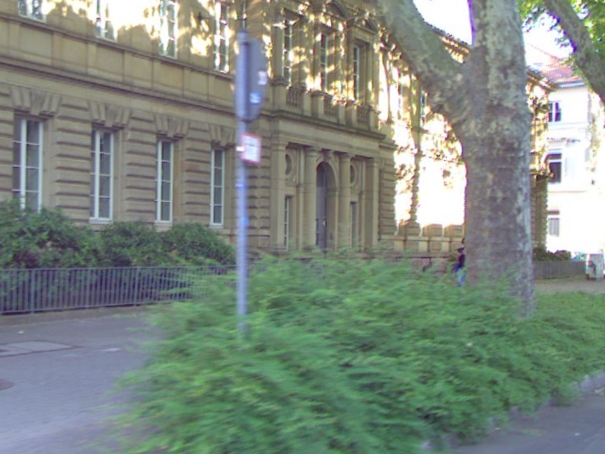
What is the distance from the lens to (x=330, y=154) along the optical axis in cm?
2885

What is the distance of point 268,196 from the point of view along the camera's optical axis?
25548 mm

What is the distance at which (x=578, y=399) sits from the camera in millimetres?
9503

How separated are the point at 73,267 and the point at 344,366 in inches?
417

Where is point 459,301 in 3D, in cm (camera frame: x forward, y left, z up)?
(833, -137, -66)

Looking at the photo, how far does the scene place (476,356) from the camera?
26.3 ft

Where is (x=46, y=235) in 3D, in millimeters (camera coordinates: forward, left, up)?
(15058, 4666, -149)

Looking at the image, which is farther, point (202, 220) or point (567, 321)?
point (202, 220)

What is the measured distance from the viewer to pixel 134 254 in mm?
17883

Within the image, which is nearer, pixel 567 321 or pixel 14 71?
pixel 567 321

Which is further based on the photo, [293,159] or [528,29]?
[293,159]

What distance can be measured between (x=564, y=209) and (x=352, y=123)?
125 ft

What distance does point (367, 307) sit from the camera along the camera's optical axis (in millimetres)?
7340

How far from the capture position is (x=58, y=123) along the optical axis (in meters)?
18.8

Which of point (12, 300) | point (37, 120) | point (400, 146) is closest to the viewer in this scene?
point (12, 300)

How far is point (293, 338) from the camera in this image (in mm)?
5716

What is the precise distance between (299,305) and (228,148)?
733 inches

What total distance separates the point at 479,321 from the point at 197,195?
15746 millimetres

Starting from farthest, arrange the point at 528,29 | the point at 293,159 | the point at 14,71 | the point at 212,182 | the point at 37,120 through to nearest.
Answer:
the point at 293,159, the point at 212,182, the point at 37,120, the point at 14,71, the point at 528,29

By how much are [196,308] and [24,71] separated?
1304cm

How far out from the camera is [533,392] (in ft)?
27.2

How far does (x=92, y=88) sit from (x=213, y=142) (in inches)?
217

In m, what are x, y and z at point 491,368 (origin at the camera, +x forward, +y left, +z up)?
(7.18, -1.43, -1.07)
